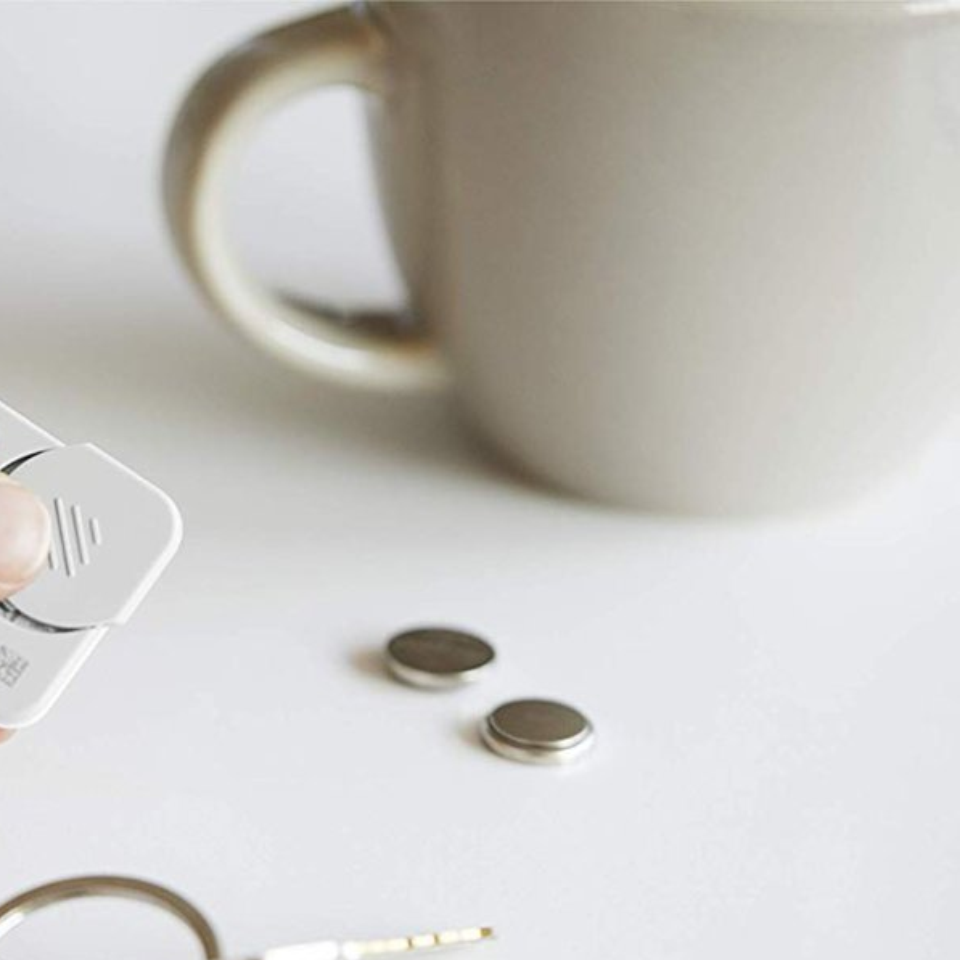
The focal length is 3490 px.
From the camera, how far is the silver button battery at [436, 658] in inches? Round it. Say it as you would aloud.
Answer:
twenty inches
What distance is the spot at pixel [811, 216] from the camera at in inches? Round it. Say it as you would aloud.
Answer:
twenty inches
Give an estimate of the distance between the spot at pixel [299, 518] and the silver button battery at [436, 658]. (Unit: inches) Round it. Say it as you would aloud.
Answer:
two inches
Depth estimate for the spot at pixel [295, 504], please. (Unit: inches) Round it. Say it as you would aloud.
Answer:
twenty-two inches
